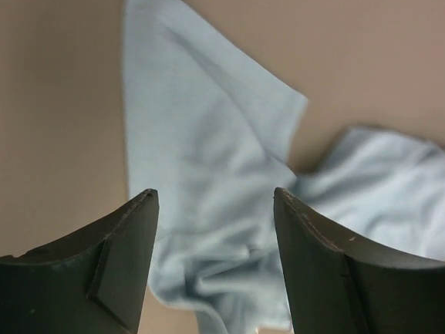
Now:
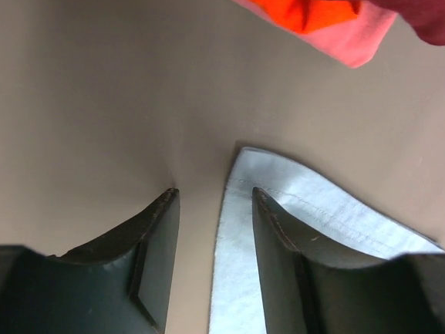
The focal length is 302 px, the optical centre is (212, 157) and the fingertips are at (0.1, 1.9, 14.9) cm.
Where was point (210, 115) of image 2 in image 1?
out of view
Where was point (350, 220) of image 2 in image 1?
[241, 69]
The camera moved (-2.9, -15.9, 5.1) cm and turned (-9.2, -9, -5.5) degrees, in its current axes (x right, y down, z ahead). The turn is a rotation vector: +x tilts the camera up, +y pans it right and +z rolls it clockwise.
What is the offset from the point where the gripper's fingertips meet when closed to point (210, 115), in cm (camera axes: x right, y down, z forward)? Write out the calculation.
Match in image 1: out of view, so can't triangulate
Depth by eye ≈ 13.8 cm
Right of the camera = (x - centre x) × depth / focal length = (210 - 212) × 13.8 / 302 = -0.1 cm
Down from the camera = (y - centre y) × depth / focal length = (115 - 157) × 13.8 / 302 = -1.9 cm
From the fingertips = (right, down, depth) - fingertips = (-0.1, -1.9, 13.8) - (0.1, 1.9, 14.9) = (-0.2, -3.8, -1.1) cm
Would closing now pinch that exact spot? no
